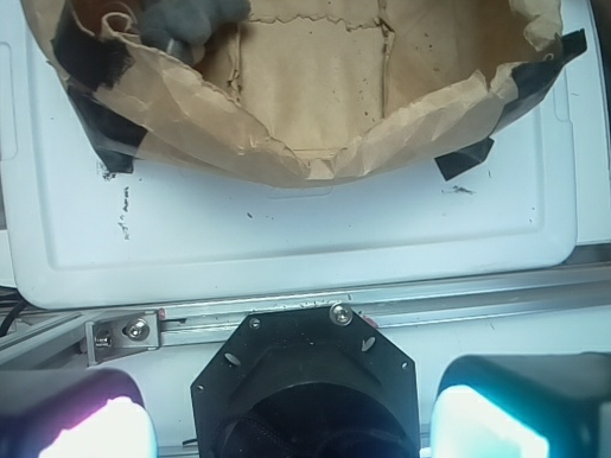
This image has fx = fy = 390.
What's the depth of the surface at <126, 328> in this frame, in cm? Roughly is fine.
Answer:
25 cm
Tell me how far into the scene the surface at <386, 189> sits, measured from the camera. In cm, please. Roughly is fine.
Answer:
27 cm
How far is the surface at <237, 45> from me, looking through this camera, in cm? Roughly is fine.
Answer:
26 cm
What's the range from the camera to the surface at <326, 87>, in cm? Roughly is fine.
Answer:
27 cm
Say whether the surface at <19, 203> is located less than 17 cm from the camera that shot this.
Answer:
no
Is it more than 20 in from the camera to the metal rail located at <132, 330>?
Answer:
no
